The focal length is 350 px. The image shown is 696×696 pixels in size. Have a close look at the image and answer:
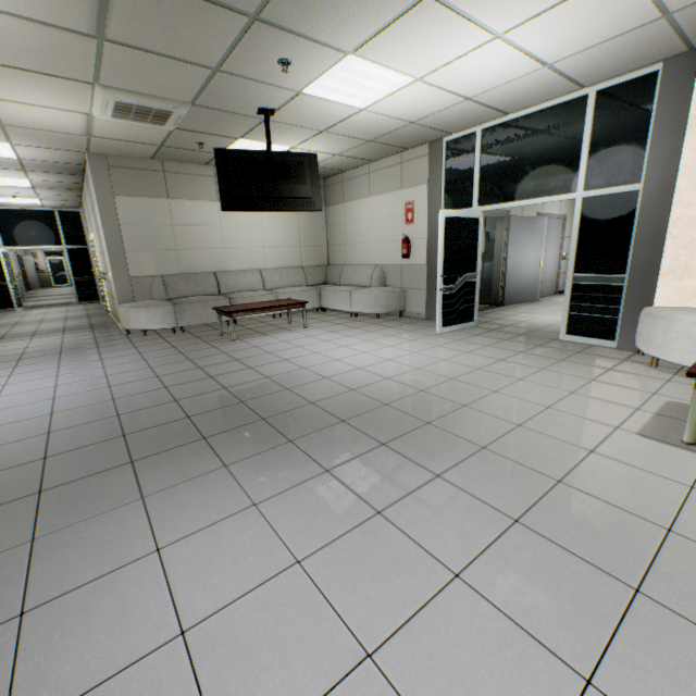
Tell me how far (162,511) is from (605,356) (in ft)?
16.4

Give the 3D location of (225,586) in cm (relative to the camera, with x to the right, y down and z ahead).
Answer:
(-53, 103, 150)

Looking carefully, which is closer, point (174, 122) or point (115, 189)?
point (174, 122)

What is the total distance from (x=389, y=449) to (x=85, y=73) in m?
4.83

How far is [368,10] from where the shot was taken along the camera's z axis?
9.36 ft

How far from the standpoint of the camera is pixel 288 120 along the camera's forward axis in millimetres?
5070

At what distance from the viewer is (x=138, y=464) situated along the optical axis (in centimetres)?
244

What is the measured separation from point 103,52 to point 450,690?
5162 mm

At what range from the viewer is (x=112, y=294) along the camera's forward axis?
7.92 meters

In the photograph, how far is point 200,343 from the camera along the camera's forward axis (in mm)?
5969

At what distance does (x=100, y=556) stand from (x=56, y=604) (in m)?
0.24

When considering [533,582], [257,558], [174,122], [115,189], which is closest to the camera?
[533,582]

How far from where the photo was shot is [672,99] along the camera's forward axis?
381cm

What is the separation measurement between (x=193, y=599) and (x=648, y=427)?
126 inches

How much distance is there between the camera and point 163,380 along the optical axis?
4172 mm

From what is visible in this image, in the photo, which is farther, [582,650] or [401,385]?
[401,385]

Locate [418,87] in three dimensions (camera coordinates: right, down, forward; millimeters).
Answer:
(852, -3163, 4227)

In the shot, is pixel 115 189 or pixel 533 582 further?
pixel 115 189

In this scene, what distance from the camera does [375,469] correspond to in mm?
2277

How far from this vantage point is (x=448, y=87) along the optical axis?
168 inches

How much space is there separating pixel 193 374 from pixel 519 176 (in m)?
5.51

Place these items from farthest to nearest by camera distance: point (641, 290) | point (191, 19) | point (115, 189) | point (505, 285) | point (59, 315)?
1. point (59, 315)
2. point (505, 285)
3. point (115, 189)
4. point (641, 290)
5. point (191, 19)

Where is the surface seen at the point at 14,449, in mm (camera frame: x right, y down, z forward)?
(-2595, 792, 2709)
